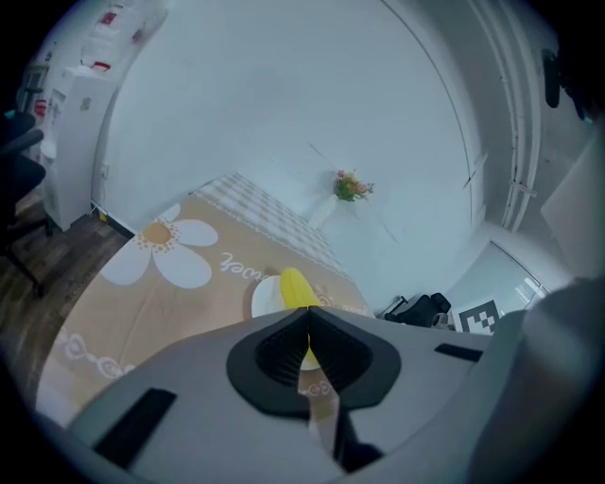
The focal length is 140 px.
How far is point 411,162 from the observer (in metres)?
0.71

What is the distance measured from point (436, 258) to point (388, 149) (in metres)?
1.60

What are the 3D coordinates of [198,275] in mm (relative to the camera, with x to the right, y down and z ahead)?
(-133, 44, 150)

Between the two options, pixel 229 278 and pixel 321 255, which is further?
pixel 321 255

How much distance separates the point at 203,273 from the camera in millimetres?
158

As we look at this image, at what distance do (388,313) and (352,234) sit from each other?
1635 mm

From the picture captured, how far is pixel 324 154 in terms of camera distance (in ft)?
2.03

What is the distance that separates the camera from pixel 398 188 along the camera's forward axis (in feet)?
2.61

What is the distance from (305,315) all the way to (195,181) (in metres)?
0.76

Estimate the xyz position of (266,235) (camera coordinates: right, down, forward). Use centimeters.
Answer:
(-9.9, -1.0, 35.0)

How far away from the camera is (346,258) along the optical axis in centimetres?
102.0

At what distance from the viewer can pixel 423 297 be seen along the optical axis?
1.67 metres

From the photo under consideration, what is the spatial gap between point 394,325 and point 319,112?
0.76 m

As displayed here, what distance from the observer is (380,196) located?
800mm

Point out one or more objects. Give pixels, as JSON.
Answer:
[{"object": "corn", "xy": [295, 286]}]

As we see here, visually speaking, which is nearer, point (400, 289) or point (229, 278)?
point (229, 278)

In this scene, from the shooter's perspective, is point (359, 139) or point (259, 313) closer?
point (259, 313)

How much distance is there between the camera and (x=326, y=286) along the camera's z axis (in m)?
0.36
